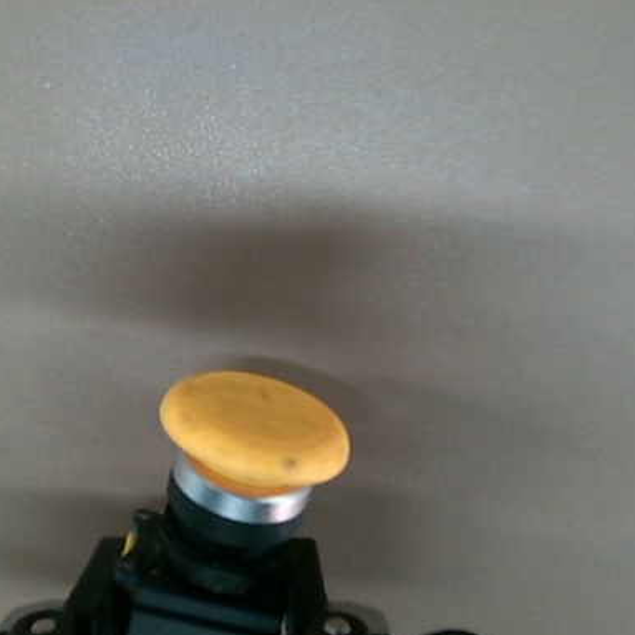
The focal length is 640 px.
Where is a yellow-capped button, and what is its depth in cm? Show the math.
Location: (254, 433)
Edges: (162, 407), (346, 463)
Size in the image = sqrt((346 - 162)^2 + (463 - 407)^2) = 192 px
Physical size ≈ 3.8 cm
Distance = focal length * physical size / size in the image = 640 * 3.8 / 192 = 12.7 cm
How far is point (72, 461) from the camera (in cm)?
18.2
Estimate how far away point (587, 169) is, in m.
0.16
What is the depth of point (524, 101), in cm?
15.7
